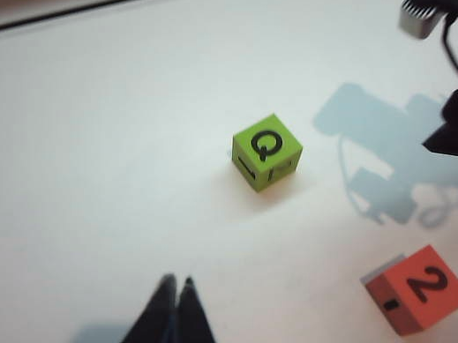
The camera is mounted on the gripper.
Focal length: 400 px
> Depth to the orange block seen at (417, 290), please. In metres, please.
about 0.326 m
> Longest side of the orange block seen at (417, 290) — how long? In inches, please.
about 2.7 in
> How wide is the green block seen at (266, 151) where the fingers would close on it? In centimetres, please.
about 6.9 cm
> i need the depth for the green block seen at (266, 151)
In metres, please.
about 0.396 m
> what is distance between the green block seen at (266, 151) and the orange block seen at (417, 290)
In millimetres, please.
about 172 mm
